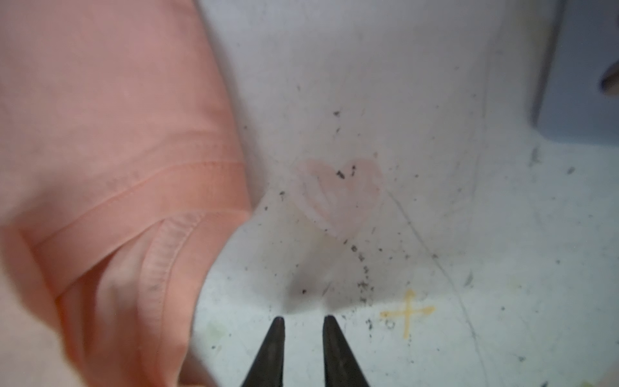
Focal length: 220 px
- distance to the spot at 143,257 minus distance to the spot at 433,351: -2.0 centimeters.
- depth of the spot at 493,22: 7.4 centimeters.
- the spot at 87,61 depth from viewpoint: 7.3 centimeters.
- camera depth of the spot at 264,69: 7.6 centimeters.
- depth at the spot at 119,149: 8.0 centimeters.
